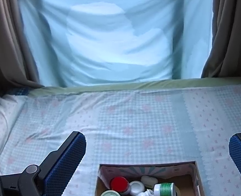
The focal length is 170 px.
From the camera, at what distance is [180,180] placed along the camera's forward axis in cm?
51.8

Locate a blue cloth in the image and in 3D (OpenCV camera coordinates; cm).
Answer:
(117, 26), at (-3.4, -44.3, 100.3)

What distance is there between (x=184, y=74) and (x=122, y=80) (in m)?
0.47

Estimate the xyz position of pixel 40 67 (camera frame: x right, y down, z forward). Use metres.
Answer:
(-0.675, -0.230, 1.282)

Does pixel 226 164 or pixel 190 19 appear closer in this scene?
pixel 226 164

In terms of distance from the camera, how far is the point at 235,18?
25.46 inches

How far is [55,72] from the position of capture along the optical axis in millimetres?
1303

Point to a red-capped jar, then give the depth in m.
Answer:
(119, 183), 0.482 m

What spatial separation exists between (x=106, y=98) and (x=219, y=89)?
2.040 ft

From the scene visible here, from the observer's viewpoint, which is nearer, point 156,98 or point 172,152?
point 172,152

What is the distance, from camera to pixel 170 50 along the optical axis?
3.539 feet

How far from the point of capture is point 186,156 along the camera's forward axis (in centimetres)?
58.8

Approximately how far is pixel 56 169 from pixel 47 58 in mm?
1298

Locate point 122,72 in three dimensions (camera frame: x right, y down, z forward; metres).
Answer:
(0.017, -0.191, 1.250)

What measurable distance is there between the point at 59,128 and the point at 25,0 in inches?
35.60

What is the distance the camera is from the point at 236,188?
43.5cm

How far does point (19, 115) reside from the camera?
3.048 feet

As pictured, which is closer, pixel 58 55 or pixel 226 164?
pixel 226 164

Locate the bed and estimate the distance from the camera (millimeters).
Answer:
(146, 115), 787 millimeters

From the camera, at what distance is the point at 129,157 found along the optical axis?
2.088 feet

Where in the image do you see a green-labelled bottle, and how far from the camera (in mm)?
(165, 192), 423 mm

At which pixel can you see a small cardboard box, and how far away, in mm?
[200,195], 397 mm
